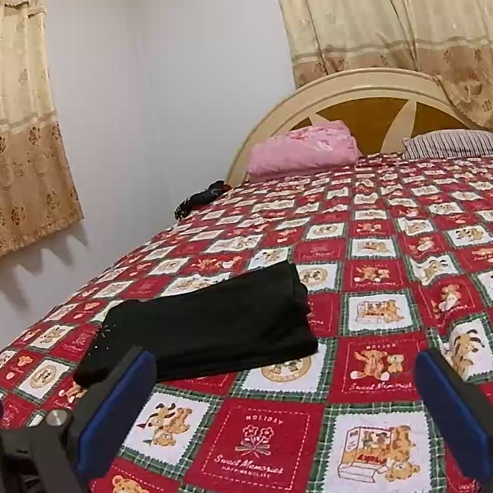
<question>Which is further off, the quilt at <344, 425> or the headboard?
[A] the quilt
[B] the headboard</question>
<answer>B</answer>
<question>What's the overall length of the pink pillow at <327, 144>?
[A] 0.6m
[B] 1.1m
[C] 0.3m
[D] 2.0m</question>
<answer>A</answer>
